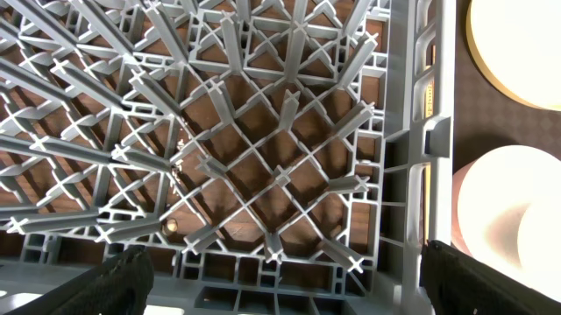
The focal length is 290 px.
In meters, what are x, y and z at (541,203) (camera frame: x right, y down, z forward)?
(0.184, 0.032, 0.200)

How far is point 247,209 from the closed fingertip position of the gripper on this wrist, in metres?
0.166

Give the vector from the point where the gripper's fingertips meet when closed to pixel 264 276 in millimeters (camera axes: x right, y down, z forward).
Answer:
(-16, 74, 161)

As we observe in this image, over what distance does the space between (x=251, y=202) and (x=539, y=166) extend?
0.827 ft

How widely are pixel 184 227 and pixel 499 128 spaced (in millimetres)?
338

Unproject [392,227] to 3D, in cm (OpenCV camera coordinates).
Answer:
(9.7, 6.2, 25.1)

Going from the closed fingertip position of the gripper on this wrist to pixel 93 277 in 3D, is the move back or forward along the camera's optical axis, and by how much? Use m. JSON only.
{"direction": "back", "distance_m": 0.028}

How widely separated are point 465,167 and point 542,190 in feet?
0.183

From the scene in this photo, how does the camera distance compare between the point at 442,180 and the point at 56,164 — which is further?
the point at 56,164

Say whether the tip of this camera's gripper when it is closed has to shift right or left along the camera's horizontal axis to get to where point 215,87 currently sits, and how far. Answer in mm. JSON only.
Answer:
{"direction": "left", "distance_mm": 45}

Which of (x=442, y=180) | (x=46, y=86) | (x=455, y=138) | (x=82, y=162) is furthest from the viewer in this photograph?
(x=455, y=138)

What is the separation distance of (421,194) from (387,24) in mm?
187

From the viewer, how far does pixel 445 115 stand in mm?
195

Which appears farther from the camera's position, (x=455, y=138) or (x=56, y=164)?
(x=455, y=138)

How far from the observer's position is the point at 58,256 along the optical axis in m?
0.250

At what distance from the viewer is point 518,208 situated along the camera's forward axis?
0.690 feet

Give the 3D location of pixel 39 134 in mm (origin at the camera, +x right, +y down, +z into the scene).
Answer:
(-228, -22, 264)

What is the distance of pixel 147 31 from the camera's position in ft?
0.892

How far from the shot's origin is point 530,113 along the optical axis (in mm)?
305

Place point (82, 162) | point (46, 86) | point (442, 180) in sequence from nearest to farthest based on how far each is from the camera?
1. point (442, 180)
2. point (46, 86)
3. point (82, 162)

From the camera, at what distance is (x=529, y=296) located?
0.201 feet

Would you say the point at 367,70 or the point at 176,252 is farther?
the point at 367,70

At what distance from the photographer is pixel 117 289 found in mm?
76

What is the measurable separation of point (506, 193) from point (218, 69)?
0.274 m

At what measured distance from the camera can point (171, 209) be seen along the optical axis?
10.14 inches

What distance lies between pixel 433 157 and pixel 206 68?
0.216m

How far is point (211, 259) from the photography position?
25.9 centimetres
